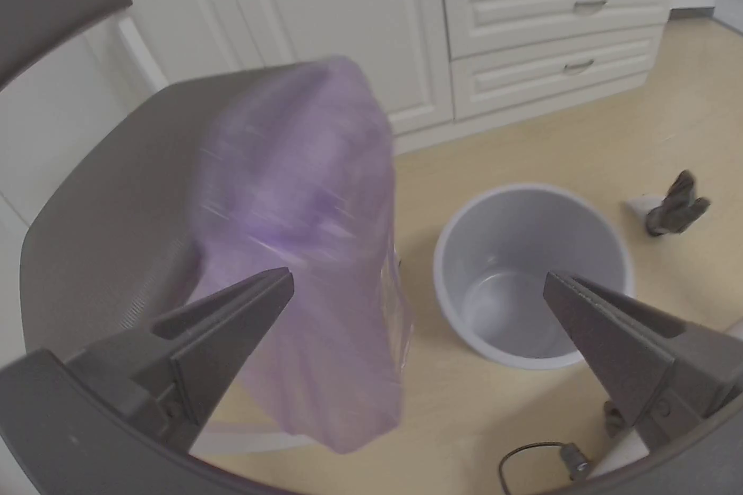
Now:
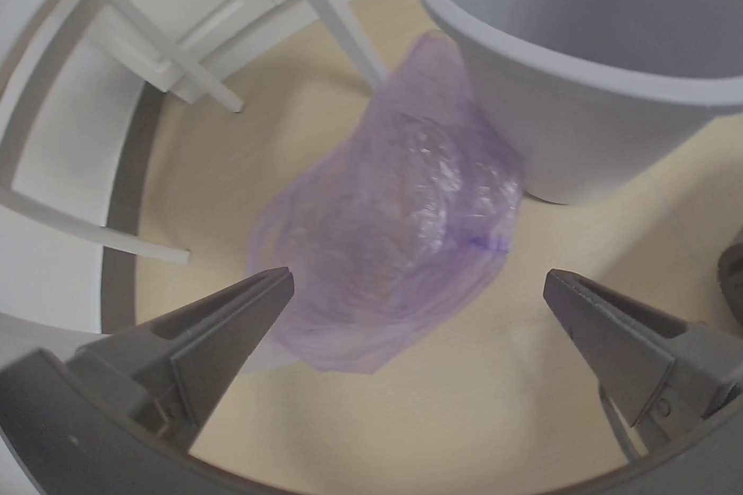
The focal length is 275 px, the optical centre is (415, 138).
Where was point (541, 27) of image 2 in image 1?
[504, 250]
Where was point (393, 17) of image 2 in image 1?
[402, 193]
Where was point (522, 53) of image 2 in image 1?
[470, 340]
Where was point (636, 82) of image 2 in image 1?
[506, 357]
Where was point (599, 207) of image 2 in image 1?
[525, 367]
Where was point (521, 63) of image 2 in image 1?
[469, 342]
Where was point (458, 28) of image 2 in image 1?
[449, 320]
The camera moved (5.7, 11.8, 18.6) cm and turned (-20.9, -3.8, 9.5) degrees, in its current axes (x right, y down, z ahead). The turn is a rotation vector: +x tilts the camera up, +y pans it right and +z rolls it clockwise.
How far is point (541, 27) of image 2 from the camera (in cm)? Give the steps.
Same point in image 1: (504, 250)
Lens distortion: too large to triangulate
Depth by eye ≈ 27.8 cm
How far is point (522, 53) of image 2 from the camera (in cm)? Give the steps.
Same point in image 1: (470, 340)
Lens distortion: too large to triangulate
Depth by eye ≈ 8.8 cm
